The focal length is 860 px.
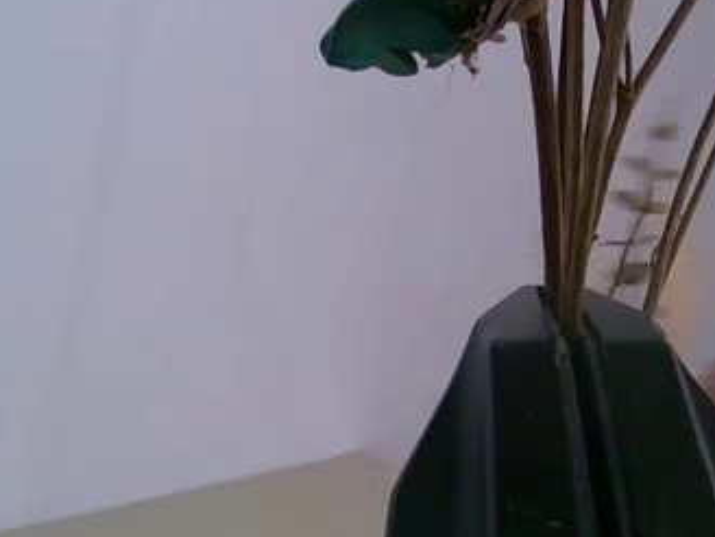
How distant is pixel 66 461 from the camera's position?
0.68m

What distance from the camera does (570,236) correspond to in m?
0.09

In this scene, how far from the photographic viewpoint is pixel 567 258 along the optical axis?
0.297 ft

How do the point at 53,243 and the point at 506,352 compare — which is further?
the point at 53,243

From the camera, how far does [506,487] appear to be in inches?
2.55

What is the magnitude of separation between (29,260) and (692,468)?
614mm

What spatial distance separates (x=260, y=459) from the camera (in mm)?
794

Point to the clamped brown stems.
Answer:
(567, 162)

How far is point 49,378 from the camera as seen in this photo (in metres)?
0.66

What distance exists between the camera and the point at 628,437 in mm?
67

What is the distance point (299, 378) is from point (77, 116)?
0.31m

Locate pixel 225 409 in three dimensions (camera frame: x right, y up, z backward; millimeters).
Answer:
(-111, -121, -759)

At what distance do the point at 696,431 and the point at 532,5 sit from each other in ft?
0.16

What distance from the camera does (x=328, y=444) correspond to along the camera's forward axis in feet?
2.75

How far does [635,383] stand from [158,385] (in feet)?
2.20

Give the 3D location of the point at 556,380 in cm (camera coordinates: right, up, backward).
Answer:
(1.7, -1.0, -7.2)
